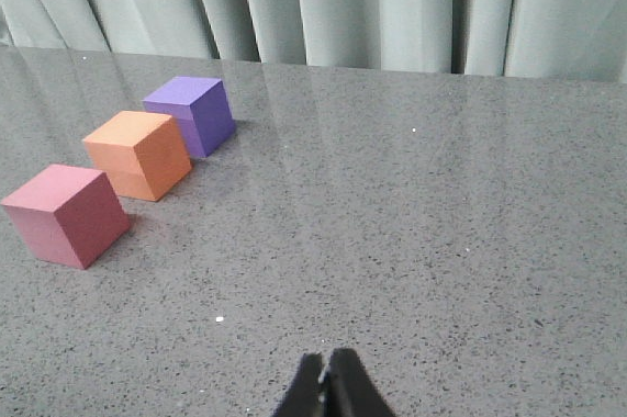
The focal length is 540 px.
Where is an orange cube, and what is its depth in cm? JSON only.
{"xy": [136, 147], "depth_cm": 47.8}
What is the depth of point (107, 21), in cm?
85.1
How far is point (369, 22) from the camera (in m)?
0.695
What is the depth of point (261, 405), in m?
0.322
